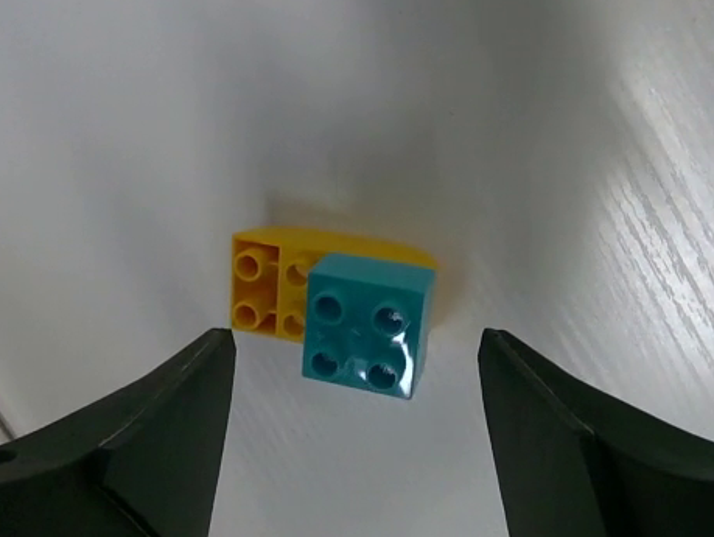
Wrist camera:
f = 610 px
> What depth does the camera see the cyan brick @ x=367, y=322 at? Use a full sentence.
The cyan brick @ x=367, y=322 is at a depth of 0.156m.
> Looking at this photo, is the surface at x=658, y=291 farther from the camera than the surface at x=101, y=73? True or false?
False
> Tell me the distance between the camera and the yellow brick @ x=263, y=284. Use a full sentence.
The estimated depth of the yellow brick @ x=263, y=284 from the camera is 0.186m.
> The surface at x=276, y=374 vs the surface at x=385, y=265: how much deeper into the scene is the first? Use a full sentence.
The additional distance from the camera to the surface at x=276, y=374, beyond the surface at x=385, y=265, is 0.048m.
